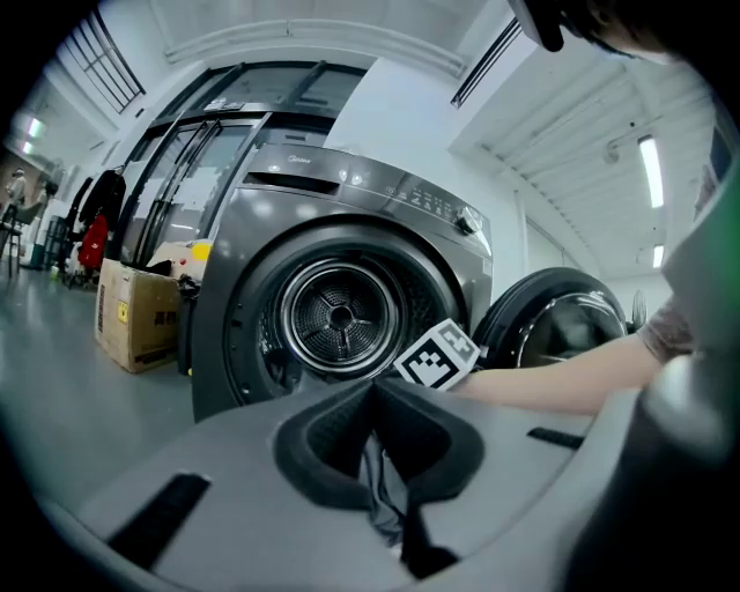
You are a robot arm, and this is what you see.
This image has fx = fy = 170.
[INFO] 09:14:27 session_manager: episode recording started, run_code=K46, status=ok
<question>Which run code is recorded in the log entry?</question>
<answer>The run code is K46.</answer>
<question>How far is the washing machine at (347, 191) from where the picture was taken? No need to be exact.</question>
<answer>roughly 29 cm</answer>
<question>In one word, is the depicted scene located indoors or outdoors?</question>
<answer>Indoors</answer>
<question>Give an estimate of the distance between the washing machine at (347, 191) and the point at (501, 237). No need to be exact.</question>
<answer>roughly 198 cm</answer>
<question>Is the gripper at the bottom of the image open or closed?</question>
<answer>The gripper appears closed, with the tips of its fingers brought together.</answer>
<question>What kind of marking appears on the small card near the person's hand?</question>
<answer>The card bears black and white blocky square patterns resembling fiducial markers.</answer>
